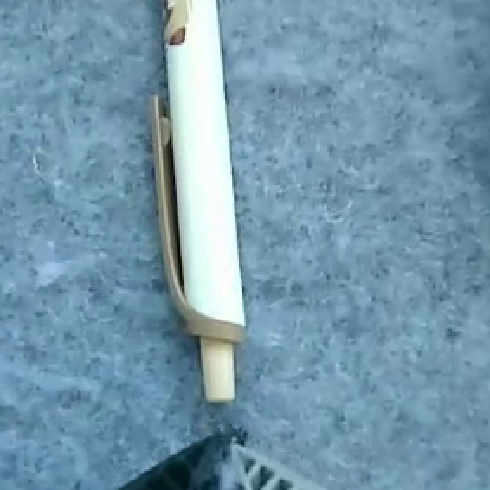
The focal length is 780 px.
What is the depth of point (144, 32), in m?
0.159
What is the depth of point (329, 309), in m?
0.147
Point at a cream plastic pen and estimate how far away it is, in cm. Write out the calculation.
Location: (198, 184)
Opposite edges: (155, 167), (231, 161)
Apparent span = √((231 − 155)² + (167 − 161)²) = 76 px
Actual span ≈ 1.5 cm
Depth = focal length × actual span ÷ apparent span = 780 × 1.5 ÷ 76 = 15.4 cm
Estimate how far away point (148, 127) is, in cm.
15.6
